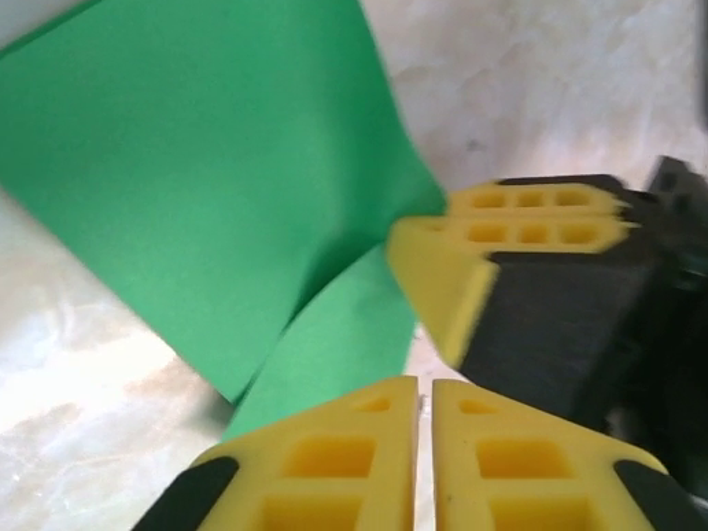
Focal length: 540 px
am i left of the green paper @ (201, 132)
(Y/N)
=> N
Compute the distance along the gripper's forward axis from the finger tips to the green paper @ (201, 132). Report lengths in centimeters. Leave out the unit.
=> 5.6
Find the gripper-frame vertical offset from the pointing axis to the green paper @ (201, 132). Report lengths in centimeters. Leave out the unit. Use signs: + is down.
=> -3.1
